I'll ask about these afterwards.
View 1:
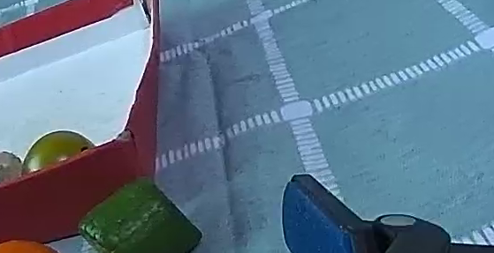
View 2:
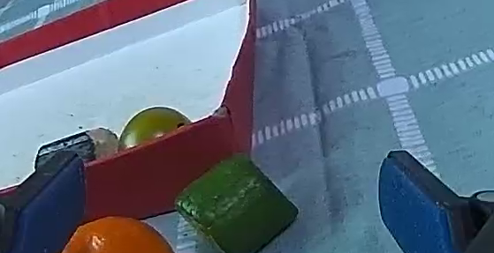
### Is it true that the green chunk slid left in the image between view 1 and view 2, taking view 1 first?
no

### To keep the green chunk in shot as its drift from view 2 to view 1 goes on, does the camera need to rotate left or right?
left

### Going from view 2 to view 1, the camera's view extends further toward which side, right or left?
right

